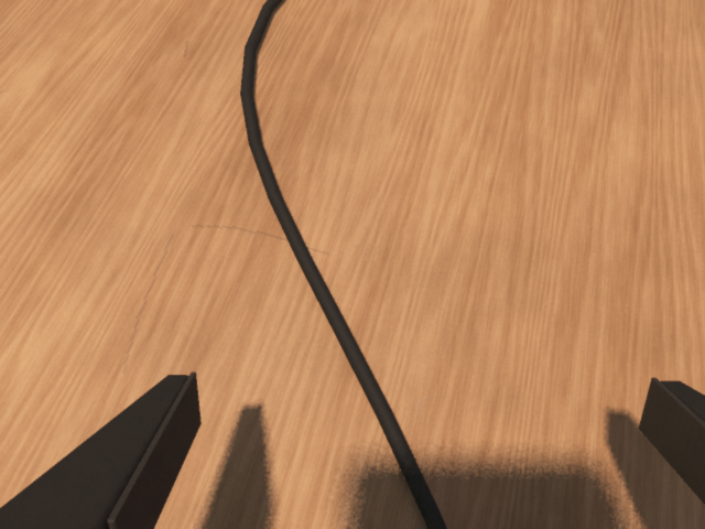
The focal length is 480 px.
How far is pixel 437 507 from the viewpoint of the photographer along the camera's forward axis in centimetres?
11.9

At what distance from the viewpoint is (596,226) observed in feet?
0.53

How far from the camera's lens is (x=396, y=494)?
0.402 ft

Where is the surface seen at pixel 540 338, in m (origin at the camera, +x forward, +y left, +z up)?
(0.142, -0.055, -0.022)

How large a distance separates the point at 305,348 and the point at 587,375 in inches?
3.19

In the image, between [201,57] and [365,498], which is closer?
[365,498]

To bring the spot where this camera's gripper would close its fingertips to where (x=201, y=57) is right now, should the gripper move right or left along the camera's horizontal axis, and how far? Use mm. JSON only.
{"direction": "left", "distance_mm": 73}

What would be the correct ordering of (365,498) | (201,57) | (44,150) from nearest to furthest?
(365,498)
(44,150)
(201,57)

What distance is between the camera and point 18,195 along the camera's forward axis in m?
0.15

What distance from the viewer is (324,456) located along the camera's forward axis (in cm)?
12.6

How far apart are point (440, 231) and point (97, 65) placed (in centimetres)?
14.2

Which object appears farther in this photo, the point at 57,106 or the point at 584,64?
the point at 584,64

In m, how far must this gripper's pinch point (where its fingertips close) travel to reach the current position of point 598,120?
0.14

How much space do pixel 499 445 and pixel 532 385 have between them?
20mm

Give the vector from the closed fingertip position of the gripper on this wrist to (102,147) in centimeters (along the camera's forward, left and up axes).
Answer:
(6.5, 10.0, 6.8)

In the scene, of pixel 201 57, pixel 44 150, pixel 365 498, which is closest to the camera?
pixel 365 498

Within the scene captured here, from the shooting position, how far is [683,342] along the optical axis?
0.472ft

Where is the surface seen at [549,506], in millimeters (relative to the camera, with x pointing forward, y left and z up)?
(123, -50, -62)

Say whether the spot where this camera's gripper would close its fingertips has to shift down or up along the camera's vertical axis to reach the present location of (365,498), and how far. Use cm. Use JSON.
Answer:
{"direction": "down", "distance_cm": 3.1}

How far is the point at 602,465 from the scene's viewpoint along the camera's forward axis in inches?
5.03

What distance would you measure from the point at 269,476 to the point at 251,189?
0.290ft

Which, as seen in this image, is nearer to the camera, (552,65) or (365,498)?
(365,498)

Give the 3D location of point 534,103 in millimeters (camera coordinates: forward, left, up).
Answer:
(183, -69, 61)

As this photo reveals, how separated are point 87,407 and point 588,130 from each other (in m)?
0.19

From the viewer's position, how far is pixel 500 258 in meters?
0.15

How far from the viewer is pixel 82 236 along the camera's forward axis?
0.491 feet
